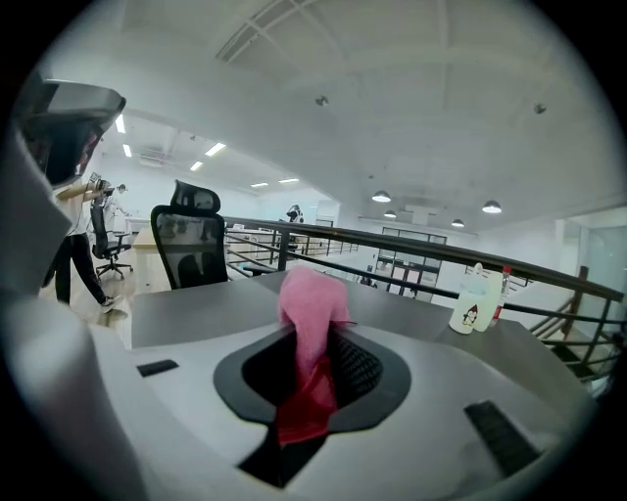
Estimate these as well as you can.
[request] Estimate, in the real 3D scene, the distance from the spot at pixel 367,125 to the spot at pixel 267,141. Measure in m.
[reply] Estimated: 2.20 meters.
[request] Range to the spot at pixel 367,125? Measure in m.
[reply] 2.62 meters or so.
[request] Estimate the distance from the camera to the spot at pixel 306,150. Measure in m.
[reply] 3.06 meters from the camera.
[request] Of the spot at pixel 267,141 and the spot at pixel 332,172, which lies nearer to the camera?
[reply] It's the spot at pixel 267,141.
[request] What is the distance between the camera and the spot at pixel 181,208? Measure in m.
[reply] 0.63 meters from the camera.
[request] Has the spot at pixel 440,312 got more than 0.2 meters of space between it and the camera? Yes or no?
[reply] yes
